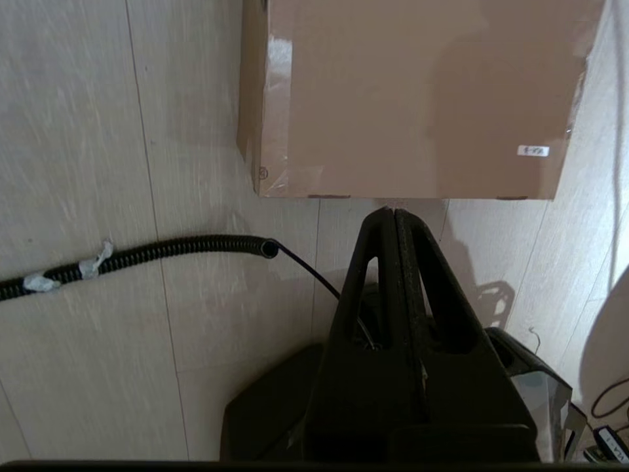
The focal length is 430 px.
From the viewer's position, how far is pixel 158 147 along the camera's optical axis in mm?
494

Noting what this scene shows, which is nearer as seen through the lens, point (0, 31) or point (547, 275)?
point (0, 31)

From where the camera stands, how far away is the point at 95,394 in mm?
621

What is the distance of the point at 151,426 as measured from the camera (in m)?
0.668

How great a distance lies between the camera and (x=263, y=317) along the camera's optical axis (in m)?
0.630

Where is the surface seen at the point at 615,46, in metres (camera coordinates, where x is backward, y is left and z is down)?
(-0.549, -0.416, -0.262)

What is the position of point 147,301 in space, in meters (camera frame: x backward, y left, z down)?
(-0.576, 0.215, 0.085)

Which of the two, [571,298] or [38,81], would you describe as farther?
[571,298]

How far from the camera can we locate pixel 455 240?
25.34 inches

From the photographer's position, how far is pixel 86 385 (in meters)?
0.610

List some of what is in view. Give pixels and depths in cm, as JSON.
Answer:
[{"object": "shoebox", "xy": [420, 99], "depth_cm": 39.0}]

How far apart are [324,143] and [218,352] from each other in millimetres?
379

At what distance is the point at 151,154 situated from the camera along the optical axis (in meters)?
0.496

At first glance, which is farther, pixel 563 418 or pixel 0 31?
pixel 563 418

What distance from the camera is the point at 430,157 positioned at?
0.413 m

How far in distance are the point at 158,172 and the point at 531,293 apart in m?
0.640

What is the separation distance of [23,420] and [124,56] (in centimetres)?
50.2

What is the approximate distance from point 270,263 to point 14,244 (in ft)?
0.956
